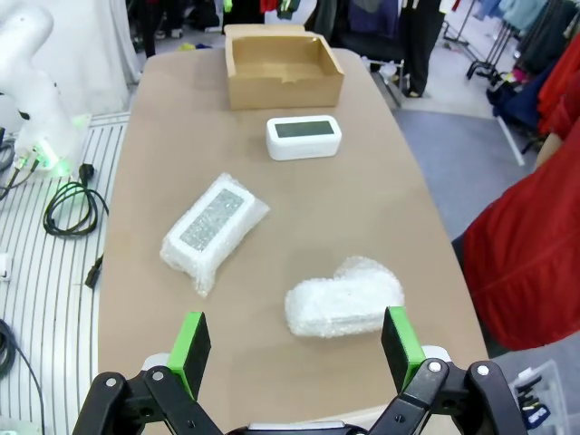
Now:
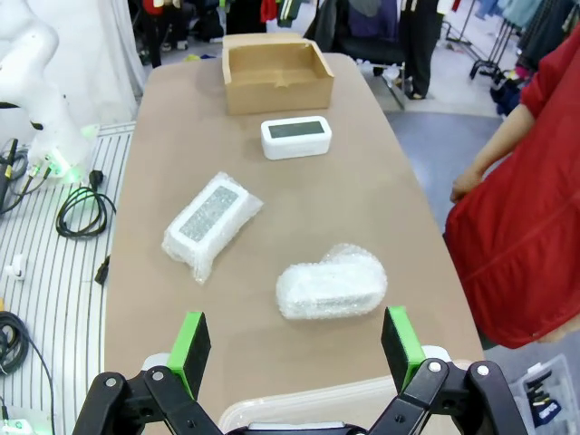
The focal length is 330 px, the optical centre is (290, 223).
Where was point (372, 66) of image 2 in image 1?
[369, 62]
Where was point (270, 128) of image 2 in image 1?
[276, 126]
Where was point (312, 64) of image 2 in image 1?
[319, 60]
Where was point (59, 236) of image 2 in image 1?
[46, 235]
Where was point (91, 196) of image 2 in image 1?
[81, 191]
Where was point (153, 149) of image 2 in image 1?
[149, 144]
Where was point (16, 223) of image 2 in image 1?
[2, 218]
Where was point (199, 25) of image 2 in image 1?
[195, 14]
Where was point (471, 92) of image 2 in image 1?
[467, 93]
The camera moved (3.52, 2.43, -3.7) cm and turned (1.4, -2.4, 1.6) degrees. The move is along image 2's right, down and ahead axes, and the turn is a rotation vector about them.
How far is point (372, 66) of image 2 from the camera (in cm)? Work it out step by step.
In image 1: (369, 62)
Lens distortion: too large to triangulate
Depth by eye ≈ 258.2 cm
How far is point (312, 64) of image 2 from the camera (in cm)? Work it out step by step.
In image 1: (319, 60)
Lens distortion: too large to triangulate
Depth by eye ≈ 81.7 cm
